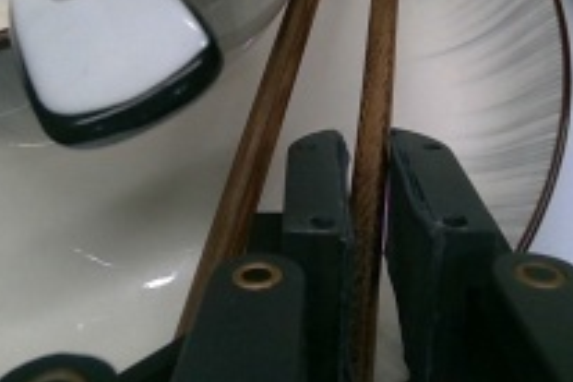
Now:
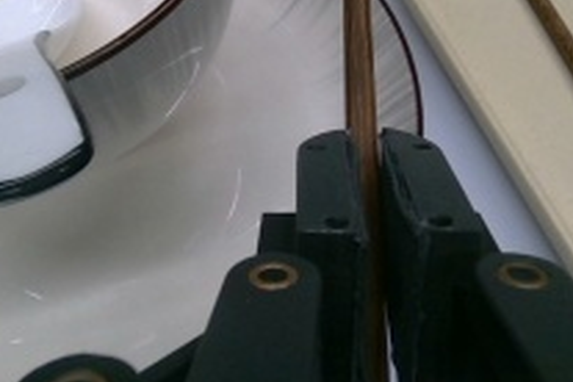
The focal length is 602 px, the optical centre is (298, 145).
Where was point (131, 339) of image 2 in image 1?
hidden
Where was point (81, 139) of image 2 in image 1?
[203, 43]
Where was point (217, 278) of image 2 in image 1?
hidden
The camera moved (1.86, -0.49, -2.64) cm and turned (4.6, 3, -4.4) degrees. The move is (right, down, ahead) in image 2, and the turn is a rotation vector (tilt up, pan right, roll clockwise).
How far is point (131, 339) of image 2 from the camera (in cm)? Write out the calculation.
Match in image 1: hidden, so can't triangulate
Estimated depth ≈ 14.7 cm
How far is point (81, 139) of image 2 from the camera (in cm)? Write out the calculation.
Match in image 1: (203, 43)
Lens distortion: small
With the camera's turn undone = (203, 43) rotated by (-4.6, -3, 4.4) degrees = (178, 83)
Parallax in x = 178 - 81 = 97 px
Pixels from centre = 178 - 298 = -120 px
Depth = (focal length × move right - pixels from centre × move ahead) / parallax = (602 × 1.86 - (-120) × (-2.64)) / 97 = (1119.72 - 316.8) / 97 = 802.92 / 97 = 8.3 cm
